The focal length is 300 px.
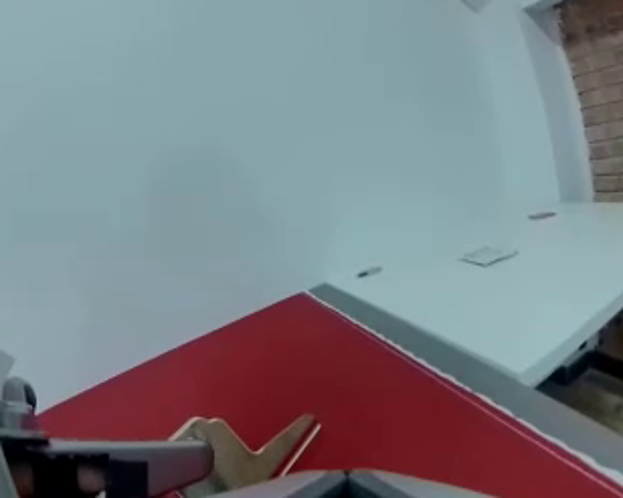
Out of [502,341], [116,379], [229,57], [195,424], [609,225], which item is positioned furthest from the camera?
[229,57]

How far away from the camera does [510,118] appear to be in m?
0.951

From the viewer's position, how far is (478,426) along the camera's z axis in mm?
198

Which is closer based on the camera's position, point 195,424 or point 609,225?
point 195,424

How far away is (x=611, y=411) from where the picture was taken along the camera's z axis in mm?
773

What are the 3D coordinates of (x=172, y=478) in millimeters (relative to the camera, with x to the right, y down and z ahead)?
(-79, 119, 128)

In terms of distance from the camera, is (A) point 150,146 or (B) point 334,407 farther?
(A) point 150,146

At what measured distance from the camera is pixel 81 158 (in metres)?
0.654

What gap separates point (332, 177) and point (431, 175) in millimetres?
314

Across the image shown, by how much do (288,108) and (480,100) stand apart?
0.655 metres

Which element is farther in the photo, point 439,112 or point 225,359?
point 439,112

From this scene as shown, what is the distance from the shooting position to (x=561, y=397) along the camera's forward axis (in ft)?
3.193

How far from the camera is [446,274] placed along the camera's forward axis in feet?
1.839

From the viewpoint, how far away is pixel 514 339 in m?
0.286

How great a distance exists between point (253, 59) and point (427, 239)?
2.230 ft

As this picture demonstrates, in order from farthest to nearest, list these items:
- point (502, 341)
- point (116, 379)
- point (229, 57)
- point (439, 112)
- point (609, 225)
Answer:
point (439, 112) > point (229, 57) > point (116, 379) > point (609, 225) > point (502, 341)

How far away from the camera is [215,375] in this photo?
479 millimetres

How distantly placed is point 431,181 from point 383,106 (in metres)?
0.258

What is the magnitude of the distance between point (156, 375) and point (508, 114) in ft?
4.312

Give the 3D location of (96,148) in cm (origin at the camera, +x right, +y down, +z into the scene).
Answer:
(-50.5, -25.4, 66.3)

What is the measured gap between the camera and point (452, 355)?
12.12 inches

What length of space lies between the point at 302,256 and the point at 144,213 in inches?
15.65

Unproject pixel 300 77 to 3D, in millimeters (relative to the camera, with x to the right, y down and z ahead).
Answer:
(-34, -448, 784)
